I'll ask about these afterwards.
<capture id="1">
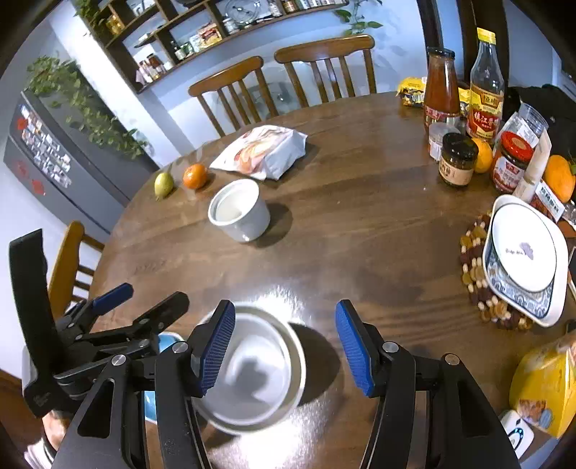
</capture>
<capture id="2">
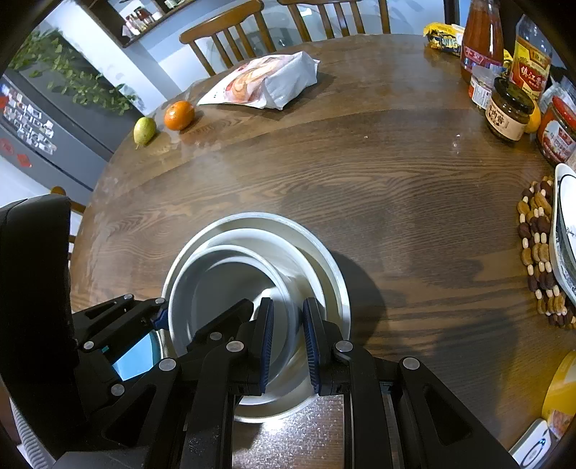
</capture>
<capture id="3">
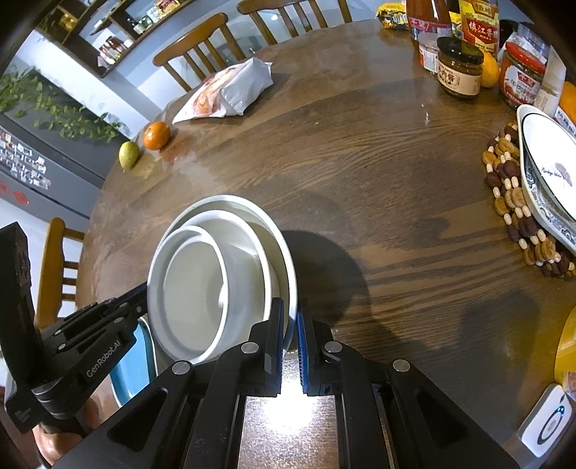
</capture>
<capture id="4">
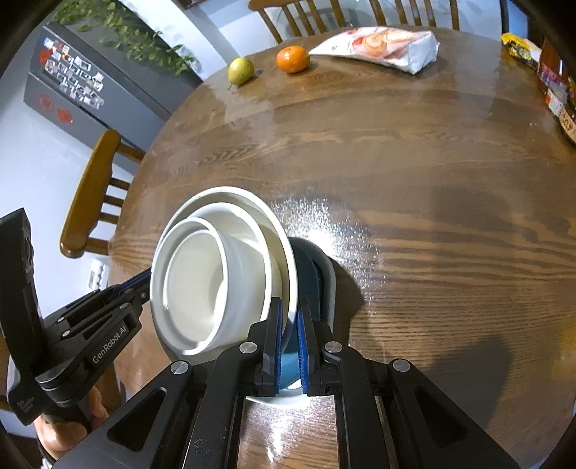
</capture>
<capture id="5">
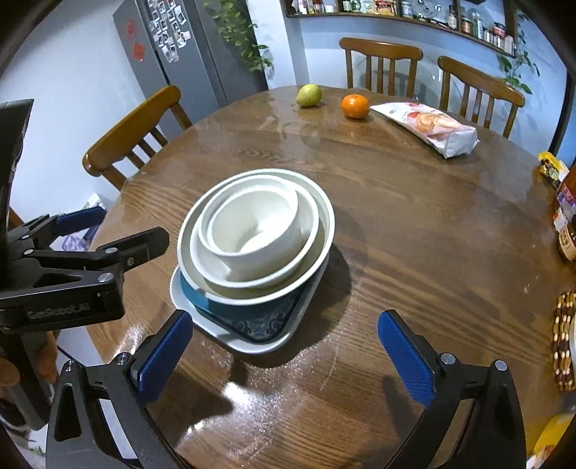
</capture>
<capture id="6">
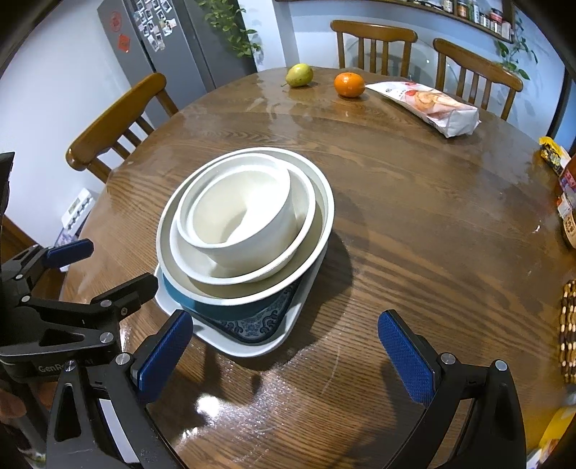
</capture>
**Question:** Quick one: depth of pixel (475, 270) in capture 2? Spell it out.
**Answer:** one hundred thirty-seven millimetres

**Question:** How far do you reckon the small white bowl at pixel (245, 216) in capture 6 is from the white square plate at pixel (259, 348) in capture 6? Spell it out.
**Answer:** one hundred eight millimetres

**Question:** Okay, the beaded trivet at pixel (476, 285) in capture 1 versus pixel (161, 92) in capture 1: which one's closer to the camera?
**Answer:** the beaded trivet at pixel (476, 285) in capture 1

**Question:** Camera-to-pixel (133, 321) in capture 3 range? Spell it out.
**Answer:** one hundred twenty-one millimetres

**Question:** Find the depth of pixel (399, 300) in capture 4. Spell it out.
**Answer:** one hundred sixty-four millimetres

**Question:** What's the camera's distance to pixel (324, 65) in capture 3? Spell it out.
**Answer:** two hundred sixty-seven millimetres

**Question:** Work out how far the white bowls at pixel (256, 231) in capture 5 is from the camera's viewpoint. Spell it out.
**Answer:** two hundred nineteen millimetres

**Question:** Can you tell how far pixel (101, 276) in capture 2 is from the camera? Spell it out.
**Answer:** three hundred four millimetres

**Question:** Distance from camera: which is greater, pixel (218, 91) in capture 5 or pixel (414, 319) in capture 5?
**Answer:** pixel (218, 91) in capture 5

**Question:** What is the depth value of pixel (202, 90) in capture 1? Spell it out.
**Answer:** nine hundred twenty-five millimetres

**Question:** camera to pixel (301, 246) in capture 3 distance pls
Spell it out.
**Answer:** one hundred ninety-one millimetres

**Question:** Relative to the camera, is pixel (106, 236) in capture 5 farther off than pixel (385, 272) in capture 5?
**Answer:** yes

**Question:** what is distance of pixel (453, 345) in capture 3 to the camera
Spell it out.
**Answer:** one hundred eighteen millimetres

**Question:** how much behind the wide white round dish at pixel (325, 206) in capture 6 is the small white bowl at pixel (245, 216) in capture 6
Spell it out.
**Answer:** thirty-two millimetres

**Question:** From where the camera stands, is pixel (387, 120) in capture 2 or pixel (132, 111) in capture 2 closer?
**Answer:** pixel (387, 120) in capture 2

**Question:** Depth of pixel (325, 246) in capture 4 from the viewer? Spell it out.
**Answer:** two hundred five millimetres

